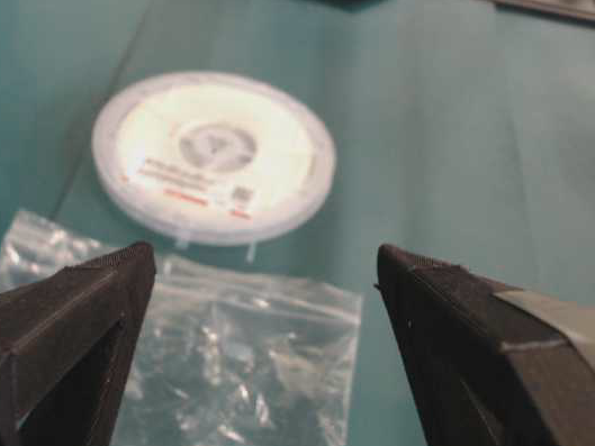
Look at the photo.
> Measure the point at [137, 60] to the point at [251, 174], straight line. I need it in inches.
about 5.7 inches
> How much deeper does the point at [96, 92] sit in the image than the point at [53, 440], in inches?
about 14.5 inches
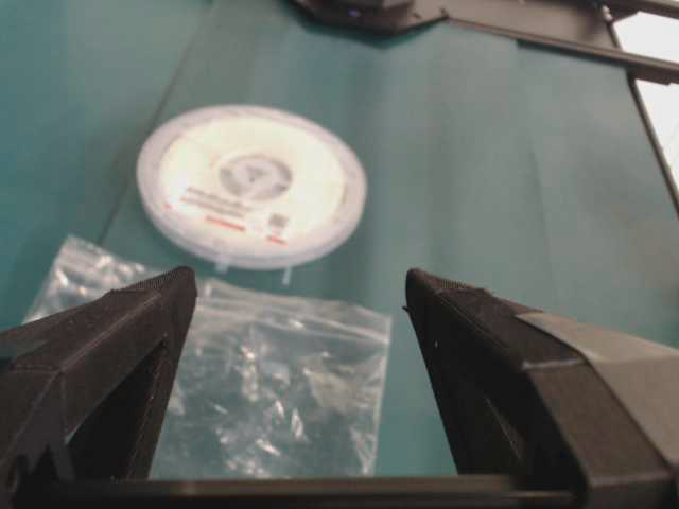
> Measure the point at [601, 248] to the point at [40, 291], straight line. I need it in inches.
about 14.5 inches
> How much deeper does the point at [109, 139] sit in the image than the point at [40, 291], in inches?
about 3.8 inches
